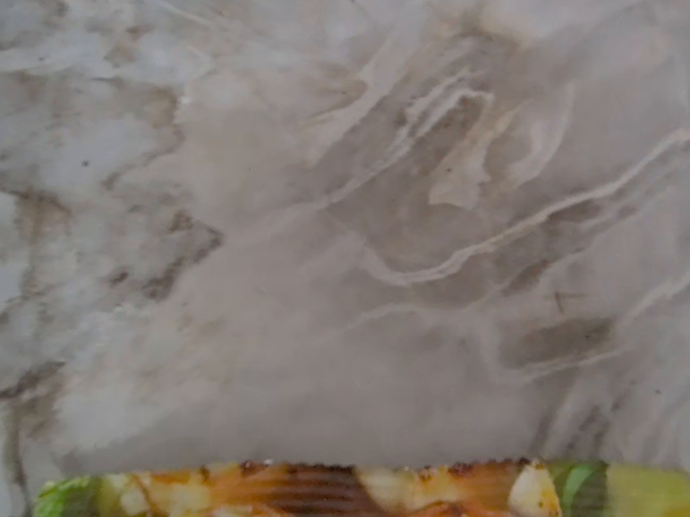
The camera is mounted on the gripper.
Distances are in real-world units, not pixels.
Input: Length of the straight line joining pixel 276,138 and pixel 360,411?
Output: 0.060 meters.
Input: Pixel 384,78 — depth?
Output: 0.138 meters.
Input: Quick one: depth of pixel 276,138?
Output: 0.138 meters.
Input: Distance from pixel 145,152 to pixel 497,62?
Output: 0.081 meters.
Input: What is the Euclidean distance between pixel 191,447 and pixel 289,296?
Output: 0.034 meters.
Input: How much distance separates the camera from pixel 497,62?
Output: 0.135 meters.
Input: Which lies at a shorter distance from the camera: pixel 145,152 or pixel 360,411?
Output: Pixel 360,411.
